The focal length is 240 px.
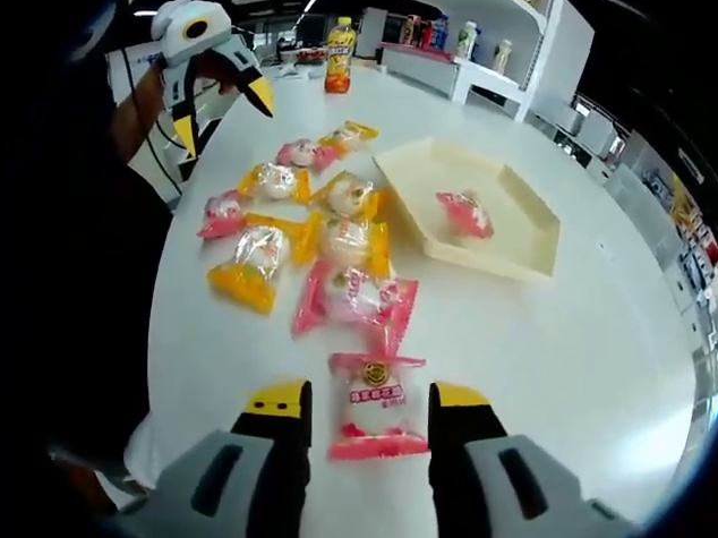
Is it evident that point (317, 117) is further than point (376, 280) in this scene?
Yes

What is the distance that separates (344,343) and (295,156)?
0.204 m

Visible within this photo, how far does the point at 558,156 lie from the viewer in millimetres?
508

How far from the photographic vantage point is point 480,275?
181 millimetres

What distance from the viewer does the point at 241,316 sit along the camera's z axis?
14.3 centimetres

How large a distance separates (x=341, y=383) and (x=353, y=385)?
1.8 cm

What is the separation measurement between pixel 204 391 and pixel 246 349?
0.042 metres

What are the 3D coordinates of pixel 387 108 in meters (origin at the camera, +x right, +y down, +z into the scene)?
(0.058, -0.345, 0.425)

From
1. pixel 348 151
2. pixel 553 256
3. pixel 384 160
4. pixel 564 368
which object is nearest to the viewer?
pixel 564 368

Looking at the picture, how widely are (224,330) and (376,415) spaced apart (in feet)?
0.352

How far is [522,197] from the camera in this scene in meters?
0.235

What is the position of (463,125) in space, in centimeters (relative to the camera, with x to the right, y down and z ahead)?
(23.5, -33.0, 43.5)

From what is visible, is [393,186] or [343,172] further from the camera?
[343,172]

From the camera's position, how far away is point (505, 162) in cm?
34.5

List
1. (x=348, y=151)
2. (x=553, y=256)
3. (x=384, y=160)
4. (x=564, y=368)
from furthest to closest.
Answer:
(x=348, y=151), (x=384, y=160), (x=553, y=256), (x=564, y=368)

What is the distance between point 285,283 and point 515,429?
0.192 m

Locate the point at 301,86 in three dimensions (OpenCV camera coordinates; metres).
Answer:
(-0.173, -0.528, 0.530)

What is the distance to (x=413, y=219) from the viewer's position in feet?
0.526

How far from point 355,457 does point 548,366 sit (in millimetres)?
161

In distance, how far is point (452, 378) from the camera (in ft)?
0.430

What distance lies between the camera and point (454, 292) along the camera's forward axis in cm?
16.9

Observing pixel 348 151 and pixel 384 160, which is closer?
pixel 384 160

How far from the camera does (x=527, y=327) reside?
0.155m
